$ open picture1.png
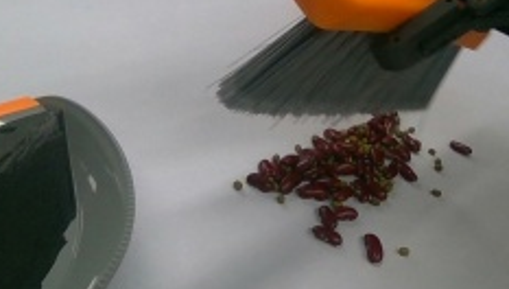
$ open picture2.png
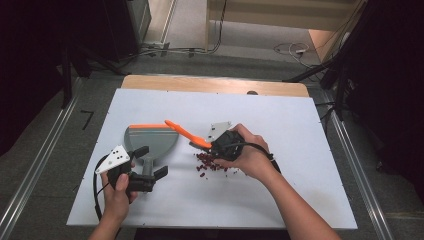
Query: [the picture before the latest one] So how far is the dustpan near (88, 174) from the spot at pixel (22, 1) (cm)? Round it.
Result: 21
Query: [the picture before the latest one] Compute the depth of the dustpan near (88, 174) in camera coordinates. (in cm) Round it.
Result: 21
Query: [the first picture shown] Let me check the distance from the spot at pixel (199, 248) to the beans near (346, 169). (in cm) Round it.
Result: 11
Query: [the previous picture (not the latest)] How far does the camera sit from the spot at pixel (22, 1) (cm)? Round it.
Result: 36
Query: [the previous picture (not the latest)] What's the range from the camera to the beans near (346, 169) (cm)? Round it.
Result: 29
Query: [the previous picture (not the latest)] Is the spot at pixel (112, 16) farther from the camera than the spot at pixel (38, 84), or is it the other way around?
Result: spot at pixel (112, 16)
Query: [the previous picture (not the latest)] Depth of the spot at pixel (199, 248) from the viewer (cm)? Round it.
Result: 22
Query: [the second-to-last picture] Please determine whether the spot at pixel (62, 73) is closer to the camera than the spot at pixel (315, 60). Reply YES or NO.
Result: NO
